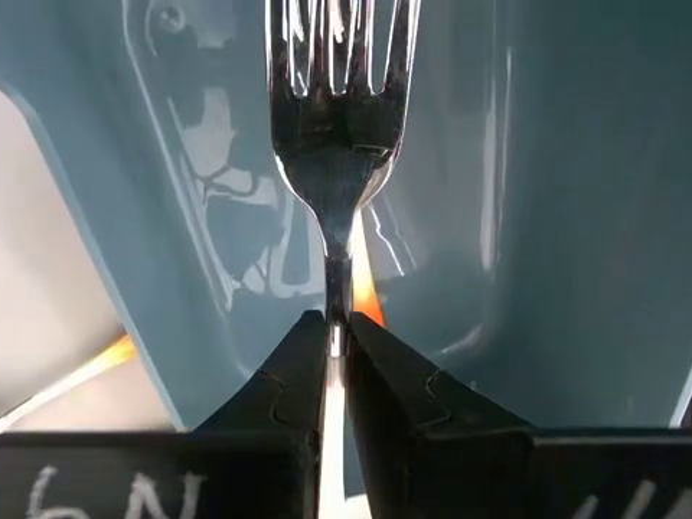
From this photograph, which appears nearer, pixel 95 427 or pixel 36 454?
pixel 36 454

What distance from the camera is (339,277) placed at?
3.98 inches

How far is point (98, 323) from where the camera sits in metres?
0.18

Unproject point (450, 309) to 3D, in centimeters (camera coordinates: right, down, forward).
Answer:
(4.4, 2.1, 20.7)

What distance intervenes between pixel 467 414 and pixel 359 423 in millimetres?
30

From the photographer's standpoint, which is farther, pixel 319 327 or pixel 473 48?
pixel 473 48

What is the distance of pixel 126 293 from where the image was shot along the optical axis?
0.13 meters

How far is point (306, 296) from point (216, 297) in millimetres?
37

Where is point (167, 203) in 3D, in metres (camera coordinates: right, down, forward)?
(-0.064, -0.020, 0.161)

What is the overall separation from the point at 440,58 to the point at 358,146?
0.07 m

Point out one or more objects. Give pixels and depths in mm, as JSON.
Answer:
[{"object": "silver fork", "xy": [336, 130], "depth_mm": 90}]

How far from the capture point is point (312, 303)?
19.7 cm

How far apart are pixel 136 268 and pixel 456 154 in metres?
0.11

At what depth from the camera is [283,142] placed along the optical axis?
9.0 centimetres

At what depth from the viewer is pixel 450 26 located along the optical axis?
14.5 centimetres

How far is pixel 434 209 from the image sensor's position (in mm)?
178

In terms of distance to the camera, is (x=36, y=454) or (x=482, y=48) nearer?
(x=36, y=454)

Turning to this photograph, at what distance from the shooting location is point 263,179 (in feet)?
0.53
